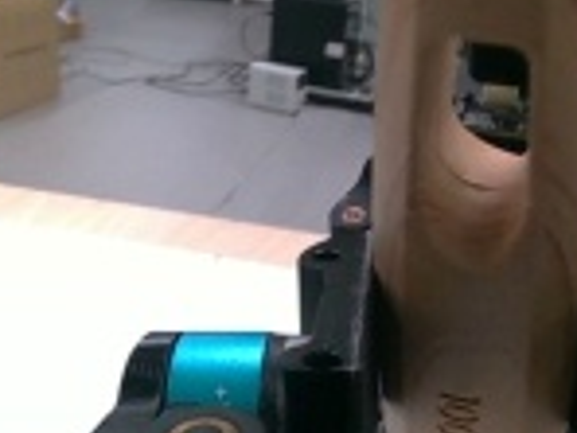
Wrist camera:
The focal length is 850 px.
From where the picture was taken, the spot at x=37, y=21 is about 301 cm away.
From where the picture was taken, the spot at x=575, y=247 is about 8 cm away.
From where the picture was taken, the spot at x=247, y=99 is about 330 cm away.
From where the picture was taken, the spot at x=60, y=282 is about 52 cm away.
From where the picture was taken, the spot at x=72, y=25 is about 374 cm away.
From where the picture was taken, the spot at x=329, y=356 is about 8 cm away.
